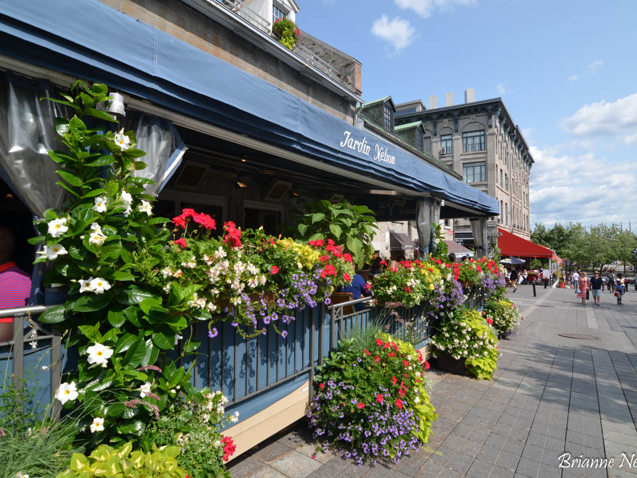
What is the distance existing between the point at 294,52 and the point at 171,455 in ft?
31.0

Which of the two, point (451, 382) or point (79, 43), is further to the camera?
point (451, 382)

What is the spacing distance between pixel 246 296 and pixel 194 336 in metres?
0.51

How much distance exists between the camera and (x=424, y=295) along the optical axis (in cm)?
524

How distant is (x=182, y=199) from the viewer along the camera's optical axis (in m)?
6.20

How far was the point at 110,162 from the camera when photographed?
7.02 ft

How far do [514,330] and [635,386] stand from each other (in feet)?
11.4

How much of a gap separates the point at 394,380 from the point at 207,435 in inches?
75.5

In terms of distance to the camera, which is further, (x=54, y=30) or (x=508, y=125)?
(x=508, y=125)

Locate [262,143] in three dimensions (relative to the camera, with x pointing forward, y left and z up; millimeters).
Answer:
(3608, 576, 997)

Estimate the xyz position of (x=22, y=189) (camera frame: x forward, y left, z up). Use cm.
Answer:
(211, 173, 29)

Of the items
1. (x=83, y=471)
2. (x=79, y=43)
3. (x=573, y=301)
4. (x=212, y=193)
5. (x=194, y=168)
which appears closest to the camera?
(x=83, y=471)

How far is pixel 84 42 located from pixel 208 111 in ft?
3.13

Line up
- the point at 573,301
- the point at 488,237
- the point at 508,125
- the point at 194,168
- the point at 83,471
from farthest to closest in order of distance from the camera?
the point at 508,125 → the point at 573,301 → the point at 488,237 → the point at 194,168 → the point at 83,471

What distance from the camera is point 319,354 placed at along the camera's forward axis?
3.92m

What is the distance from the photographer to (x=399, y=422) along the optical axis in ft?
11.2

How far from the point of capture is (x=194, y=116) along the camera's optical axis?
286 cm

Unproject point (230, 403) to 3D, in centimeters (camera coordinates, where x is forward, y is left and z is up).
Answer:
(298, 74, -139)

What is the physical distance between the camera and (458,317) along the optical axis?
5.85 meters

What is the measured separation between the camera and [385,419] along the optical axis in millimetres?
3369

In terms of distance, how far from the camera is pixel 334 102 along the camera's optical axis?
430 inches

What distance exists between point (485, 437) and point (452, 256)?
428 centimetres

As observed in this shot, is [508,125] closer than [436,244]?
No
